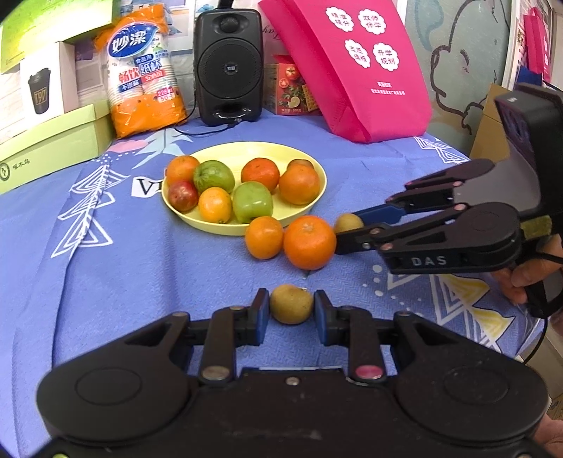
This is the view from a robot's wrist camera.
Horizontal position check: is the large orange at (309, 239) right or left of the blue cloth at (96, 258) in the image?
Right.

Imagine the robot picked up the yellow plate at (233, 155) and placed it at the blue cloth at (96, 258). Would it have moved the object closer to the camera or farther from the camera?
Closer.

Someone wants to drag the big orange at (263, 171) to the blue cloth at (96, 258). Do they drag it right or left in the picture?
Left.

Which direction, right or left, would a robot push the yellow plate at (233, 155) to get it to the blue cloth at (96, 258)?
Left.

